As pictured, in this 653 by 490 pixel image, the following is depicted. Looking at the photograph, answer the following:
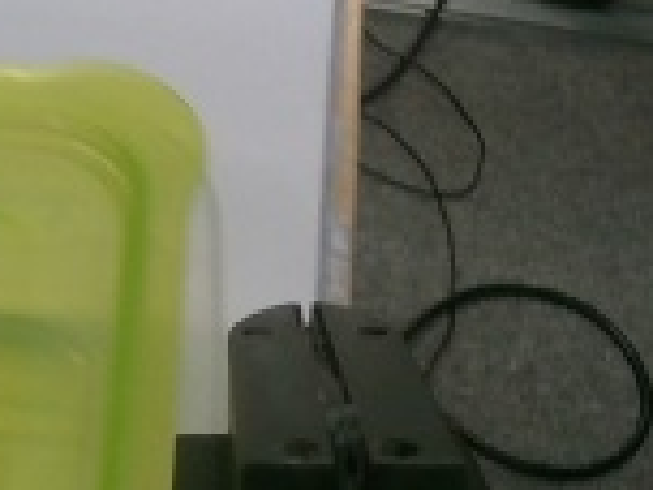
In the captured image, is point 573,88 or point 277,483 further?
point 573,88

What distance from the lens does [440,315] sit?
0.810 meters

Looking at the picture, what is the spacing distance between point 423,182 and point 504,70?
0.624ft

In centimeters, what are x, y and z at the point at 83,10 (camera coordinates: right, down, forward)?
(-5.8, -5.6, 22.4)

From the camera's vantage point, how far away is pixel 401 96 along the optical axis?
965 millimetres

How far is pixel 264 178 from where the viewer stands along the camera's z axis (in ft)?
0.668

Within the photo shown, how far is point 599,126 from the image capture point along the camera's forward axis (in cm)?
98.7

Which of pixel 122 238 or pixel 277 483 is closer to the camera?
pixel 277 483

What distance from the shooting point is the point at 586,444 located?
0.761 meters

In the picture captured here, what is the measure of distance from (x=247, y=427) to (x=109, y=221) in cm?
11.6

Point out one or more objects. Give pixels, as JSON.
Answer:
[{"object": "loose black cable", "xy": [534, 384]}]

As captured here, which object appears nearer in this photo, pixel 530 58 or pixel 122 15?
pixel 122 15

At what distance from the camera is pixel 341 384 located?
0.307 ft

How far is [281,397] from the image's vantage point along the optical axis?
0.089 metres

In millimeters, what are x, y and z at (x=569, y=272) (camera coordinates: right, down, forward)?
(215, 27, 866)

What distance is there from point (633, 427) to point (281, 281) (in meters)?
0.658

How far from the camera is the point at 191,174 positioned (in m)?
0.198

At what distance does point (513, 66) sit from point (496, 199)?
18.7 centimetres
